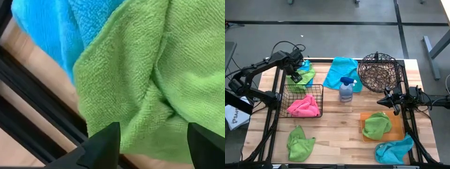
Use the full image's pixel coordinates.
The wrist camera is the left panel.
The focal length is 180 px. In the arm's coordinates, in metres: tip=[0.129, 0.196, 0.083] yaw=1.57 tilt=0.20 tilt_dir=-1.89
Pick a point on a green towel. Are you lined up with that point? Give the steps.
Green towel: pixel (184, 76)
Going straight down, the gripper lands at: (161, 111)
Offset right in the picture ≈ 0.016 m
Offset up in the picture ≈ 0.027 m
Picture right, in the arm's axes = (cos(yaw), sin(yaw)) = (cos(1.57), sin(1.57)) = (0.001, 1.000)
Picture up, in the arm's axes = (-sin(yaw), cos(yaw)) = (-1.000, 0.001)
Move = offset right × picture right + offset up × picture up = 0.016 × (0.001, 1.000) + 0.027 × (-1.000, 0.001) = (-0.027, 0.016) m
Goal = tip + move = (0.129, 0.196) + (-0.027, 0.016) = (0.102, 0.212) m
Distance to move = √((-0.027)² + 0.016²) = 0.031 m
Lined up (within 0.02 m)? 0.031 ≥ 0.02, so no
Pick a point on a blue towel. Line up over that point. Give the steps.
Blue towel: pixel (48, 31)
Going straight down, the gripper lands at: (161, 111)
Offset right in the picture ≈ -0.103 m
Offset up in the picture ≈ 0.063 m
Picture right, in the arm's axes = (cos(yaw), sin(yaw)) = (cos(1.57), sin(1.57)) = (0.001, 1.000)
Picture up, in the arm's axes = (-sin(yaw), cos(yaw)) = (-1.000, 0.001)
Move = offset right × picture right + offset up × picture up = -0.103 × (0.001, 1.000) + 0.063 × (-1.000, 0.001) = (-0.063, -0.103) m
Goal = tip + move = (0.129, 0.196) + (-0.063, -0.103) = (0.066, 0.093) m
Distance to move = √((-0.063)² + (-0.103)²) = 0.121 m
Lined up before the move (within 0.02 m)? 0.121 ≥ 0.02, so no
